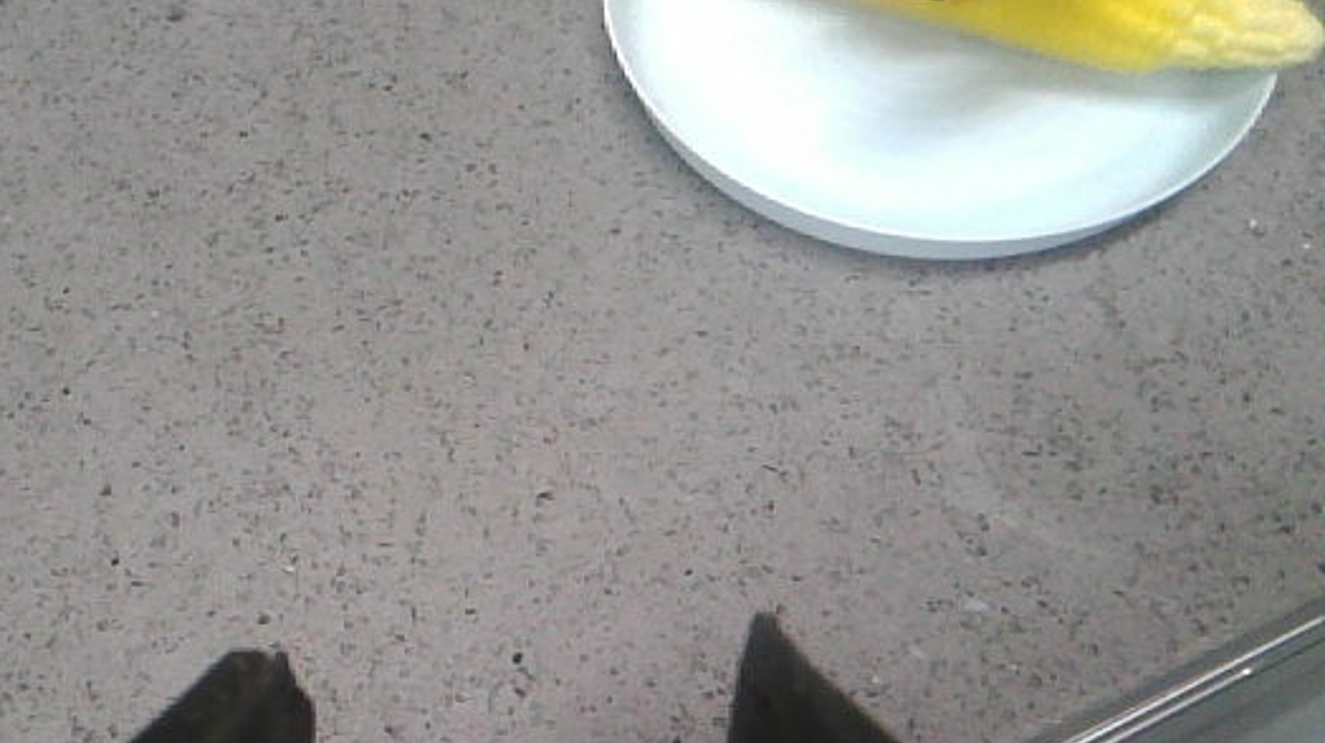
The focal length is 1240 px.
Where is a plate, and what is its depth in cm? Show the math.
Pixel: (878, 132)
Edge pixels: (611, 39), (1180, 191)
Span in the image = sqrt((1180 - 611)^2 + (191 - 39)^2) = 589 px
True span: about 14.9 cm
Depth = focal length * true span / span in the image = 1240 * 14.9 / 589 = 31.4 cm
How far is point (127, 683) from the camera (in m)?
0.282
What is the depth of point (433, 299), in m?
0.327
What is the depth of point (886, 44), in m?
0.355
